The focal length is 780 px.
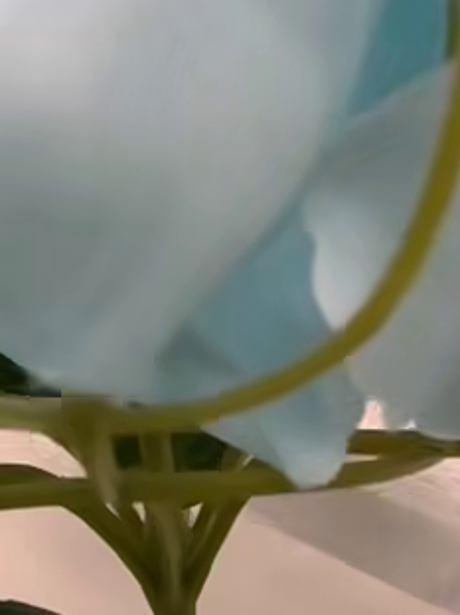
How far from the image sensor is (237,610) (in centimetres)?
26.6

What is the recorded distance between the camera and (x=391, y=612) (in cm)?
26.2

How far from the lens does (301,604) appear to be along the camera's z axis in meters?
0.26

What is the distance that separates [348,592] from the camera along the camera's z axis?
264 mm

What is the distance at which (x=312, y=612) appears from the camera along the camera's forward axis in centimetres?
26.4

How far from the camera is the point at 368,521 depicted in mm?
267
